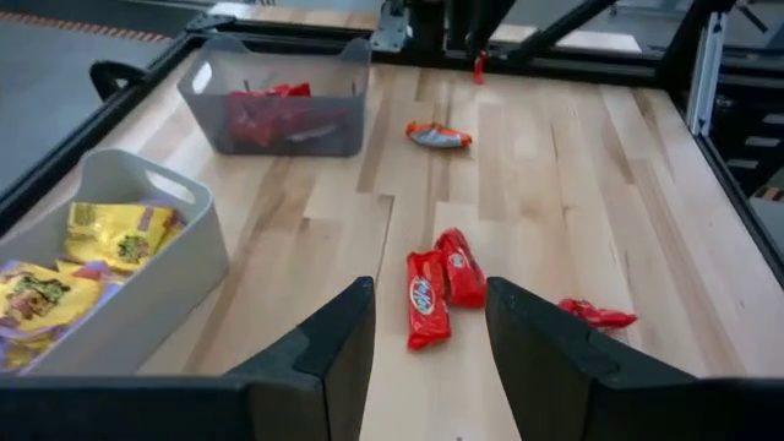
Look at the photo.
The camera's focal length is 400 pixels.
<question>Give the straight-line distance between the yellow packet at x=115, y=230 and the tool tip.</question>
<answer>about 0.325 meters</answer>
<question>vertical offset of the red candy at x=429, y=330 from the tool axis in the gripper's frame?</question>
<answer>down by 0.126 meters</answer>
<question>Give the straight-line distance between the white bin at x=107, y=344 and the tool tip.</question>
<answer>about 0.253 meters</answer>
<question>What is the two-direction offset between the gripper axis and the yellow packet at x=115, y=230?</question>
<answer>left by 0.243 meters, down by 0.061 meters</answer>
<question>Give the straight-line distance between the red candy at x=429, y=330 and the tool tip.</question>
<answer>about 0.206 meters</answer>
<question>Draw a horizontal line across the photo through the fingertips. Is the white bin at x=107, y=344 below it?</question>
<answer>yes</answer>
